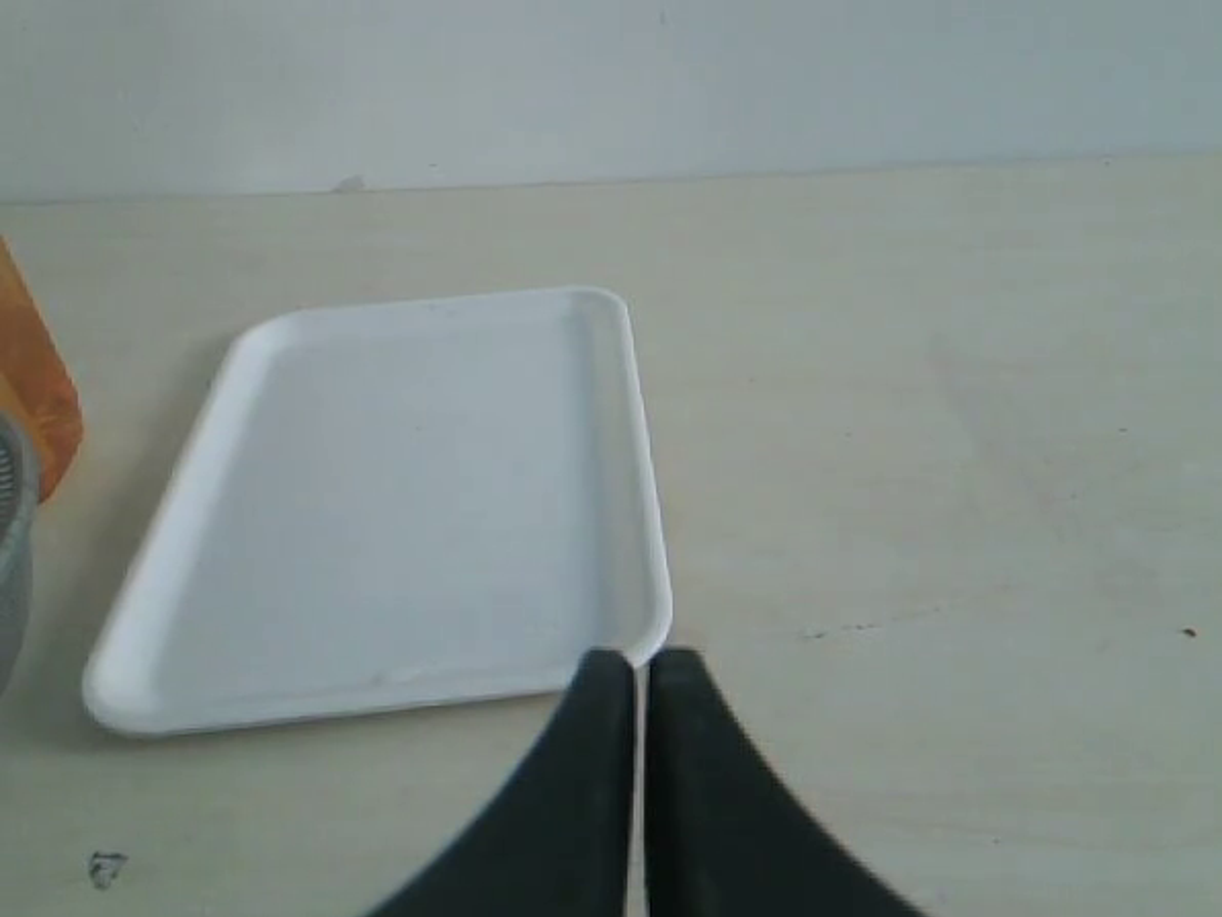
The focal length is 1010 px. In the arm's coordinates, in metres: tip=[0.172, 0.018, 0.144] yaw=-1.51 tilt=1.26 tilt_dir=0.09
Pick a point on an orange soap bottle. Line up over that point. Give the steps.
Orange soap bottle: pixel (37, 392)
Spot straight below the gripper: below the image
Offset right in the image ≈ -0.260 m
Offset up in the image ≈ 0.270 m
Image right, in the arm's axes = (cos(yaw), sin(yaw)) = (cos(-1.51), sin(-1.51)) = (0.061, -0.998)
Image up, in the arm's axes = (-sin(yaw), cos(yaw)) = (0.998, 0.061)
Move = offset right * image right + offset up * image up = -0.260 * (0.061, -0.998) + 0.270 * (0.998, 0.061) = (0.254, 0.276) m
New position = tip + move = (0.172, 0.018) + (0.254, 0.276) = (0.426, 0.294) m
Distance to move = sqrt(0.254^2 + 0.276^2) = 0.375 m
Lined up before the move (within 0.02 m)? 0.375 >= 0.02, so no
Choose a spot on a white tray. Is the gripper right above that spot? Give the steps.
White tray: pixel (392, 515)
Spot straight below the gripper: below the image
Offset right in the image ≈ -0.114 m
Offset up in the image ≈ 0.226 m
Image right, in the arm's axes = (cos(yaw), sin(yaw)) = (cos(-1.51), sin(-1.51)) = (0.061, -0.998)
Image up, in the arm's axes = (-sin(yaw), cos(yaw)) = (0.998, 0.061)
Move = offset right * image right + offset up * image up = -0.114 * (0.061, -0.998) + 0.226 * (0.998, 0.061) = (0.219, 0.128) m
New position = tip + move = (0.172, 0.018) + (0.219, 0.128) = (0.391, 0.146) m
Distance to move = sqrt(0.219^2 + 0.128^2) = 0.254 m
Lined up (within 0.02 m)? 0.254 >= 0.02, so no
